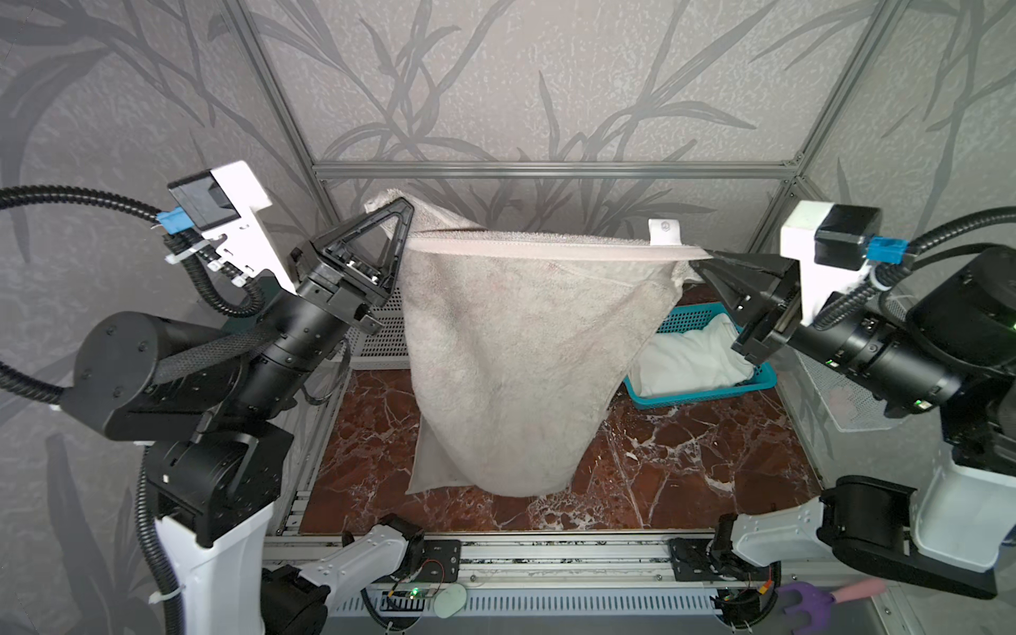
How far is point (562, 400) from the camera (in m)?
0.628
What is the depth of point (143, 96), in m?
0.572
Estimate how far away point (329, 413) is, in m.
0.992
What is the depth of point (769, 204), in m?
1.072
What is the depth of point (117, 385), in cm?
21.6
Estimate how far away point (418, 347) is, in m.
0.447
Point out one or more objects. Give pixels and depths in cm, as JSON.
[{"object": "purple pink toy fork", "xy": [817, 601], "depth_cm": 71.7}]
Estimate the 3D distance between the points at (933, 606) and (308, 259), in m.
1.082
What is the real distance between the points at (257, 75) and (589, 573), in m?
1.182
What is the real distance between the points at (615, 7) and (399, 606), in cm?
120.9
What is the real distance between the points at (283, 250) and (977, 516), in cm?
116.2
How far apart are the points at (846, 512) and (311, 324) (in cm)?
61.5
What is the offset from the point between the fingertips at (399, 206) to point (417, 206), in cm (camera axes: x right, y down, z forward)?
1.5, -0.1, 0.3
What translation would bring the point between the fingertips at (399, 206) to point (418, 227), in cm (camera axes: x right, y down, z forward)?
1.4, 1.5, 0.9
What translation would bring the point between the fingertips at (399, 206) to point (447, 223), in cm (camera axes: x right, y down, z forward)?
3.6, 0.9, 2.3
